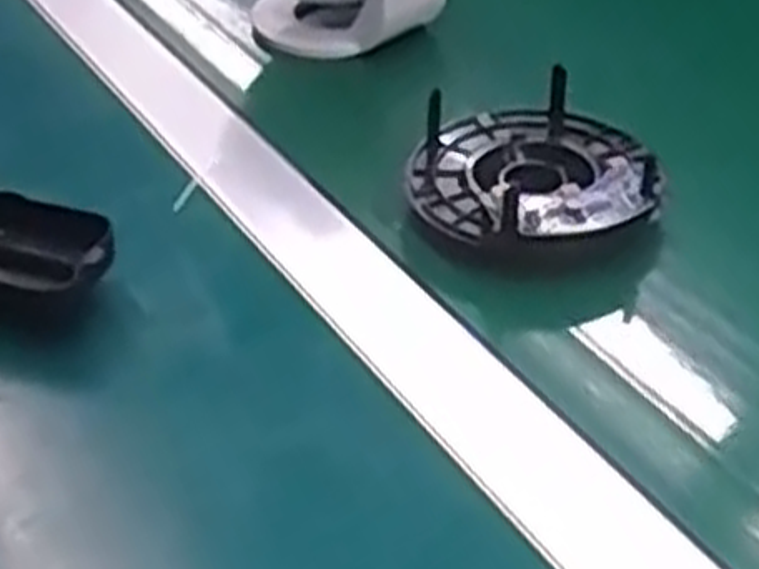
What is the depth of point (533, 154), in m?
0.496
